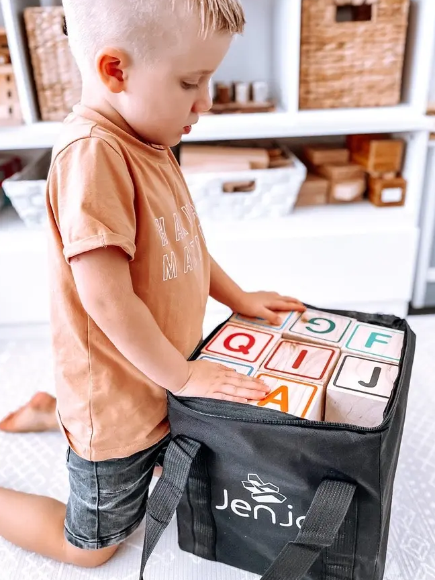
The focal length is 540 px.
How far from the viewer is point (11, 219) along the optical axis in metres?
1.44

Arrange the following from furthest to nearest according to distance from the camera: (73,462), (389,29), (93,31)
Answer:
1. (389,29)
2. (73,462)
3. (93,31)

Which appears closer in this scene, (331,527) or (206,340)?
(331,527)

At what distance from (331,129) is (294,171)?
13cm

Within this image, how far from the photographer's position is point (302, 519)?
0.67 m

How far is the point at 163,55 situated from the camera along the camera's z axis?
0.53m

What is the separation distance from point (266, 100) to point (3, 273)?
81cm

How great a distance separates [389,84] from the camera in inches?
51.3

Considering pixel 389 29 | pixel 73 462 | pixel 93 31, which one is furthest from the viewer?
pixel 389 29

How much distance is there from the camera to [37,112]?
4.40 ft

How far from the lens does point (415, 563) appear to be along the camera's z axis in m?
0.81

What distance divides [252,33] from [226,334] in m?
1.05

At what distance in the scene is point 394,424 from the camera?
0.61 m

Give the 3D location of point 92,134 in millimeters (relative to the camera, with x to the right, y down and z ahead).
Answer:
(-128, -161, 563)

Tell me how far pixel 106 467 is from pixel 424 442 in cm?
64

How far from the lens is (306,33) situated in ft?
4.08

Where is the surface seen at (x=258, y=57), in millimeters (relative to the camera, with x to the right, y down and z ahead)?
(115, -648, 1509)

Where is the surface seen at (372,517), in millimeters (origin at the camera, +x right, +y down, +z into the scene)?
(182, 267, 636)

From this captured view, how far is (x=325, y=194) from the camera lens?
1454mm

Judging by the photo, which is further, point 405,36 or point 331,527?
point 405,36

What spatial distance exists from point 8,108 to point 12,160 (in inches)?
12.3

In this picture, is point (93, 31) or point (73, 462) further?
point (73, 462)

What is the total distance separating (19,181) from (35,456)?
650 millimetres
